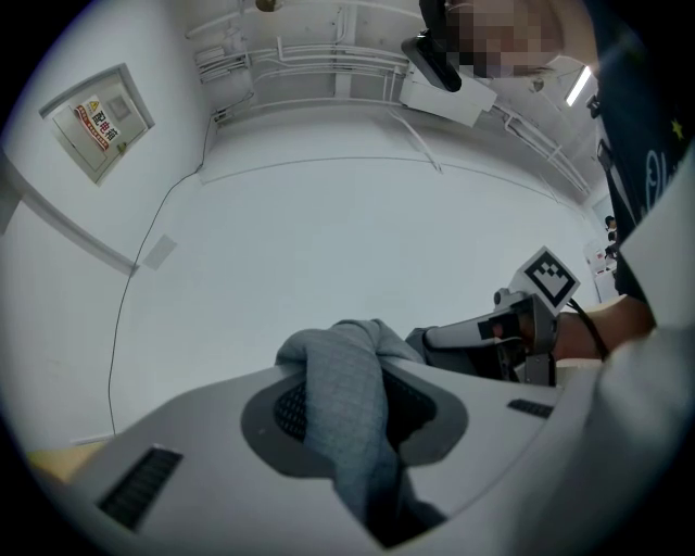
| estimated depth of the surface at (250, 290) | 58.4 cm |
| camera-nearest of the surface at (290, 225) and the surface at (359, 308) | the surface at (359, 308) |
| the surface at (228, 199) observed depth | 76.2 cm |
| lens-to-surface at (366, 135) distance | 108.9 cm |
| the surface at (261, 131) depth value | 107.1 cm |
